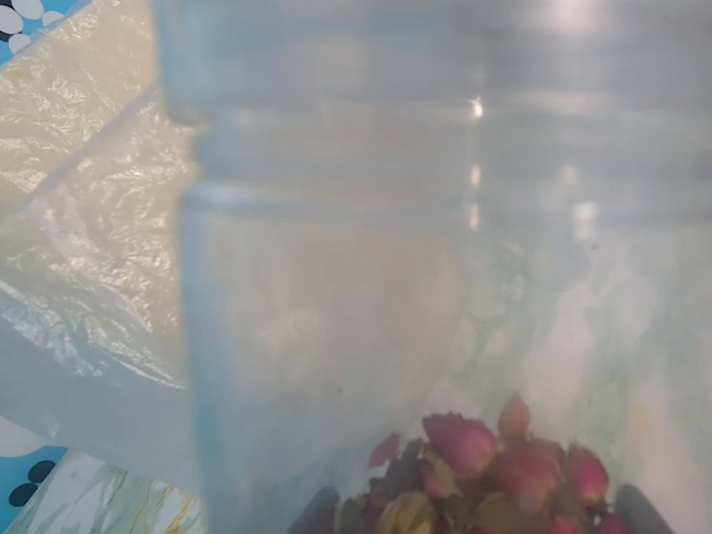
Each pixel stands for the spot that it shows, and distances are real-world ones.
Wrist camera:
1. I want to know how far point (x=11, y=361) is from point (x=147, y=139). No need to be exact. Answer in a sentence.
The estimated distance from point (x=147, y=139) to point (x=11, y=361) is 3 inches.
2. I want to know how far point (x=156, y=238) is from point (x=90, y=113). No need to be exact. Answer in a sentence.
The estimated distance from point (x=90, y=113) to point (x=156, y=238) is 8 inches.
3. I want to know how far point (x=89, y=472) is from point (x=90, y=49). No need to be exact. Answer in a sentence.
The estimated distance from point (x=90, y=49) to point (x=89, y=472) is 14 inches.
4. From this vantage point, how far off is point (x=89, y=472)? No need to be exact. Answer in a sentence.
The camera sees point (x=89, y=472) at a depth of 20 inches.
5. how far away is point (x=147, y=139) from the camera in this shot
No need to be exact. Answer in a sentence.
The z-distance from the camera to point (x=147, y=139) is 6 inches.
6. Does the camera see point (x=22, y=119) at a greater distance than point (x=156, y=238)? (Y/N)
Y.
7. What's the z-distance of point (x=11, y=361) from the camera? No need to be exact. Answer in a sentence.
Point (x=11, y=361) sits 7 inches from the camera.
